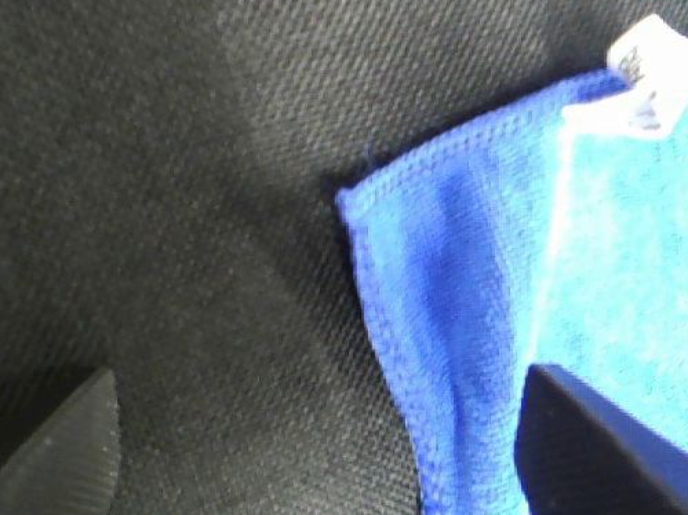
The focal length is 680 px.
For alignment with the tag, how should the TCP move sideways and vertically in the tool frame? [meters] Positive means left and down.
-0.060, -0.055
Left of the end effector or right of it, where's the towel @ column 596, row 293?
right
How far in front of the end effector tip, along its axis, is the towel? [meters]
0.035
How far forward of the tool tip is the tag, along the tool axis? [meters]
0.023
